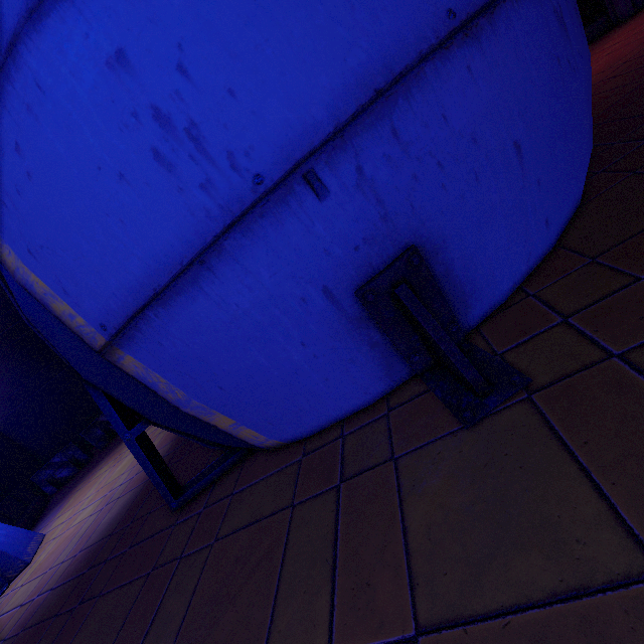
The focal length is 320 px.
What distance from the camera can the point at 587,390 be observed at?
1594mm

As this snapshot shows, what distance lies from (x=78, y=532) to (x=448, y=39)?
7921 millimetres

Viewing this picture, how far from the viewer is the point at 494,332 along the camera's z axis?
7.81 ft

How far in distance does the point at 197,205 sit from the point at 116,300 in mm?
874

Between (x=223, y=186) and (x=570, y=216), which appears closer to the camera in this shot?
(x=223, y=186)

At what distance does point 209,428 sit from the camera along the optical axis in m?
3.03

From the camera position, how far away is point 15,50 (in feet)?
5.82

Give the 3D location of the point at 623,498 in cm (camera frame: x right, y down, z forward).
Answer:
(112, 66, 120)

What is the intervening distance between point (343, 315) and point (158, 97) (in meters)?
1.56

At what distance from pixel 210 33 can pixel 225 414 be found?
245 centimetres

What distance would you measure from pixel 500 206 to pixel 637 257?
2.90ft

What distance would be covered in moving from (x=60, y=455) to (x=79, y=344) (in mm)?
11715

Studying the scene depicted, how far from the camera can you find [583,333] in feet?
6.12

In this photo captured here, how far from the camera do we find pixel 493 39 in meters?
1.88

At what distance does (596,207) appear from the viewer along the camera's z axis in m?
2.75

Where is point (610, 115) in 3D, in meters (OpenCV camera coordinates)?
(3.69, -2.64, 4.12)

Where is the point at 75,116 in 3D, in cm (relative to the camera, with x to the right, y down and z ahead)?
(-133, -111, 174)

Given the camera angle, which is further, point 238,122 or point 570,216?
point 570,216

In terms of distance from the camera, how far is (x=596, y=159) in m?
3.43

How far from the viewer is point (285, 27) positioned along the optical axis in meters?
1.62

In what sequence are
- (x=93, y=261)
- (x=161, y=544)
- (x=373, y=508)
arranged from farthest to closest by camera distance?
(x=161, y=544), (x=93, y=261), (x=373, y=508)

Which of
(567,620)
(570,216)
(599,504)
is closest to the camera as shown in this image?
(567,620)

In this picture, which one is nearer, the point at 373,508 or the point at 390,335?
the point at 373,508
